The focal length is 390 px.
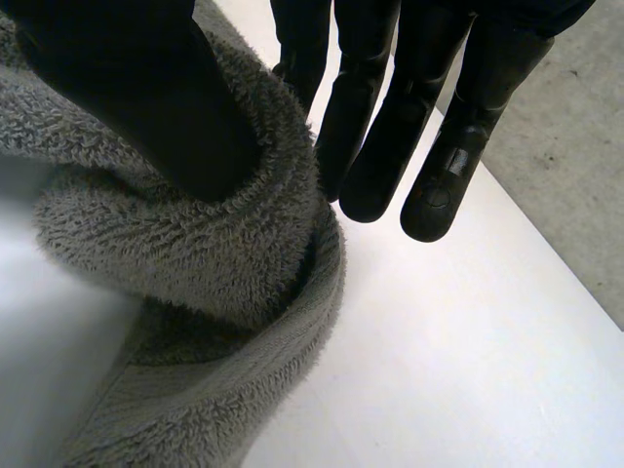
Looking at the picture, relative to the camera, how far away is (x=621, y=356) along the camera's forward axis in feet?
1.637

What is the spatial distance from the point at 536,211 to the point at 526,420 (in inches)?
14.40

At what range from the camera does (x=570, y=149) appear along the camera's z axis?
549mm

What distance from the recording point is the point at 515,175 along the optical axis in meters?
0.600

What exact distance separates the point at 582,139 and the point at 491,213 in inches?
7.03

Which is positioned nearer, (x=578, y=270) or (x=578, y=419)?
(x=578, y=419)

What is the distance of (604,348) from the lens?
1.584 ft

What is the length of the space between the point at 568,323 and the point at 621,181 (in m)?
0.218

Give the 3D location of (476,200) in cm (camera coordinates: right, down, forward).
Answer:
(22.3, -4.0, 50.8)

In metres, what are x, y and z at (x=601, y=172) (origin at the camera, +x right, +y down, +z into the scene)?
(0.409, -0.082, 0.532)

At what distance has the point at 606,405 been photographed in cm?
41.3

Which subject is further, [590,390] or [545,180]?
[545,180]

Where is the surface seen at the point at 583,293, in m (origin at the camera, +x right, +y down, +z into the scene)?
(0.394, 0.090, 0.544)

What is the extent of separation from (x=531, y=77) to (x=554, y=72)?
28mm

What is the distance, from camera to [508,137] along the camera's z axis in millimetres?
596

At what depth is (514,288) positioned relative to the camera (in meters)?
0.434

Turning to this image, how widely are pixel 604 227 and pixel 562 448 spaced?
346 mm

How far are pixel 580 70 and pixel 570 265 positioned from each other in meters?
0.280

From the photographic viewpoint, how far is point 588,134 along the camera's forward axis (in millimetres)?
533

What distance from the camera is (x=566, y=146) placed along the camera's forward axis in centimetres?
55.1

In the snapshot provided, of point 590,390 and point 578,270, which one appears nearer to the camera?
point 590,390
